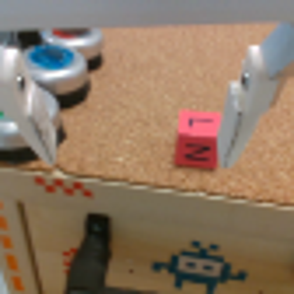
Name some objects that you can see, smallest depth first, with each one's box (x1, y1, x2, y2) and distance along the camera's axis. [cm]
- red letter cube: [175, 108, 220, 168], 28.9 cm
- black drawer handle: [66, 214, 112, 294], 30.7 cm
- silver button with blue top: [24, 46, 88, 94], 36.6 cm
- silver button with red top: [42, 28, 102, 60], 42.0 cm

